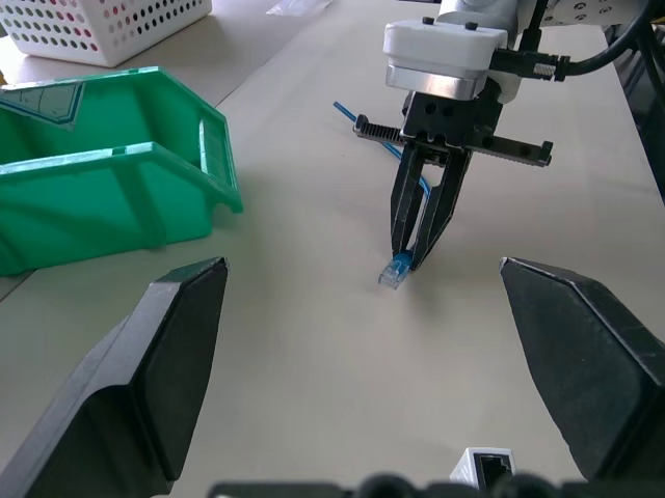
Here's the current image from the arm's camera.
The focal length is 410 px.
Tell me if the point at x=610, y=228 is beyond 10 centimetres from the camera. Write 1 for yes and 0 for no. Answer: 1
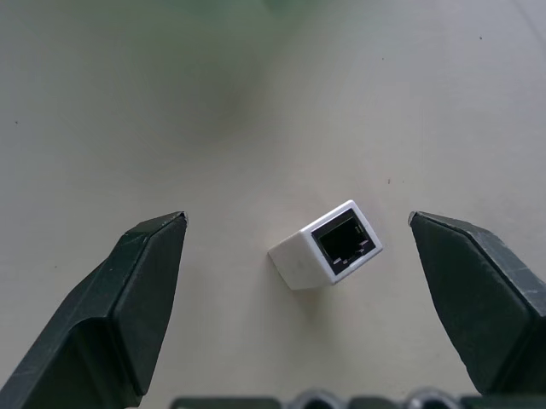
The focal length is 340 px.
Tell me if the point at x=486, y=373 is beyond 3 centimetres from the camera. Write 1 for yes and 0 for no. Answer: 1
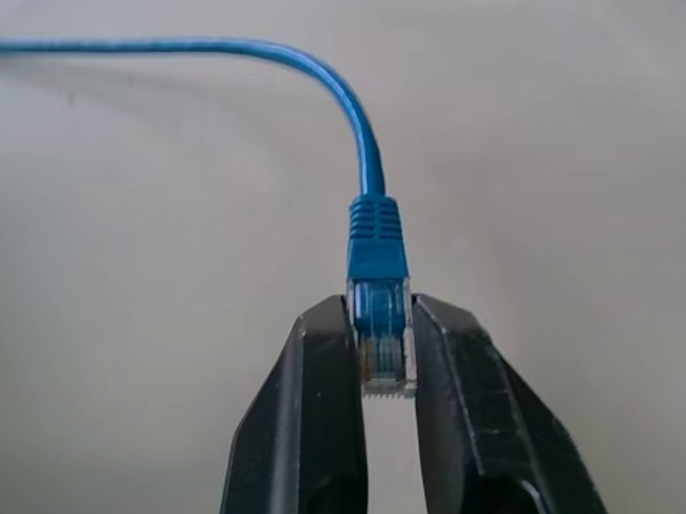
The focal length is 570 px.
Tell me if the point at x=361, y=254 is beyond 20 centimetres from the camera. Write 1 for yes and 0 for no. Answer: 0
